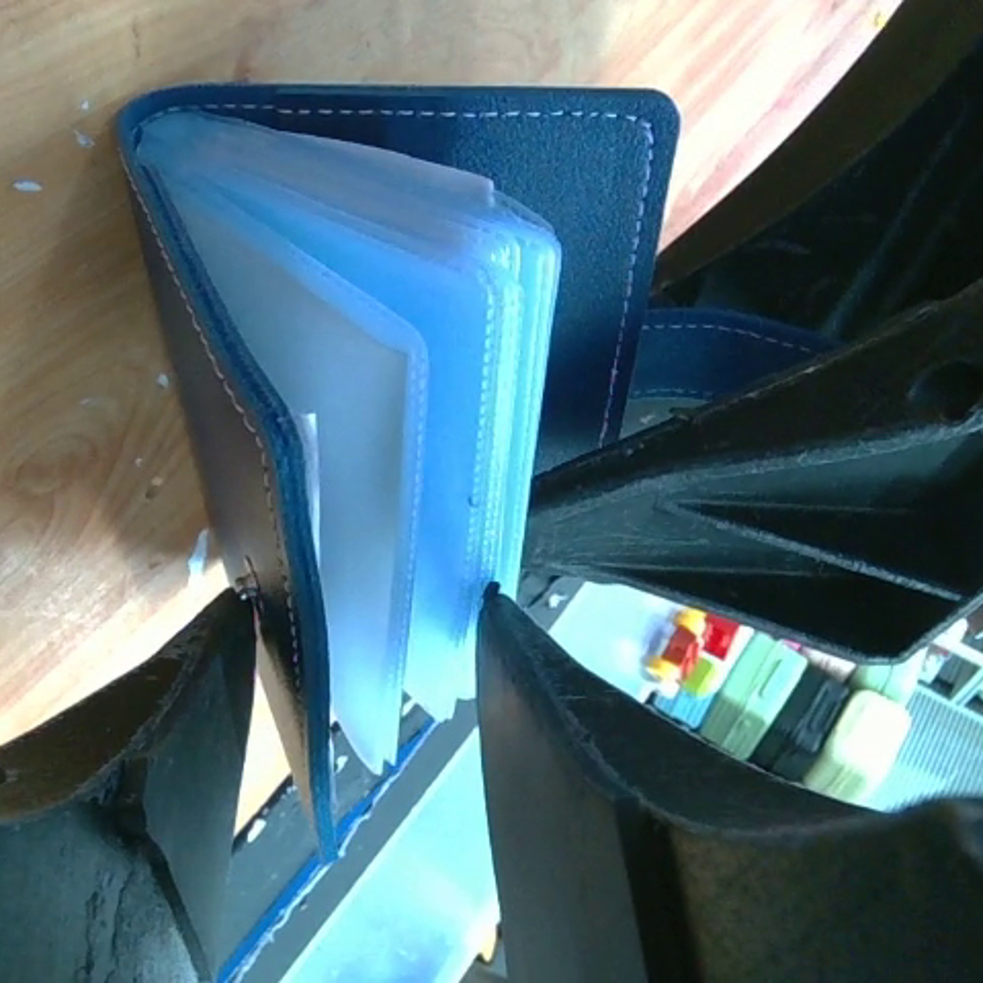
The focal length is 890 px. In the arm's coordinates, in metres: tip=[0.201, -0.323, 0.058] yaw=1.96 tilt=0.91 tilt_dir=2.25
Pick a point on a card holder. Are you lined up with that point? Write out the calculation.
Card holder: at (572, 144)
Where the gripper would land if it went straight down: (366, 604)
Gap right in the image ~ 0.038 m
Gap up in the image ~ 0.067 m
Image right, in the arm's axes = (cos(yaw), sin(yaw)) = (cos(1.96), sin(1.96)) = (-0.379, 0.925)
Image up, in the arm's axes = (-sin(yaw), cos(yaw)) = (-0.925, -0.379)
Move = gap right * image right + gap up * image up = 0.038 * (-0.379, 0.925) + 0.067 * (-0.925, -0.379) = (-0.076, 0.010) m
New position = tip + move = (0.201, -0.323) + (-0.076, 0.010) = (0.125, -0.313) m
Distance to move = sqrt((-0.076)**2 + 0.010**2) = 0.077 m
Lined up (within 0.02 m)? 0.077 >= 0.02, so no
